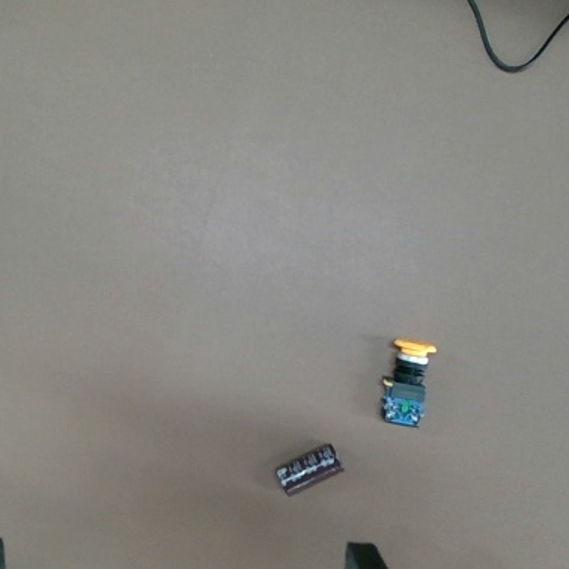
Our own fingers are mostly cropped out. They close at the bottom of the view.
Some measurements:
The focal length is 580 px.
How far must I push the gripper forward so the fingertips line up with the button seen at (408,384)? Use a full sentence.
In the pointing direction, the distance still to close between the jaws and the button seen at (408,384) is 38.4 centimeters.
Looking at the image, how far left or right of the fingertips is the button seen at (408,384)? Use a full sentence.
Relative to the jaws, the side-to-side position of the button seen at (408,384) is 19.3 centimeters to the right.
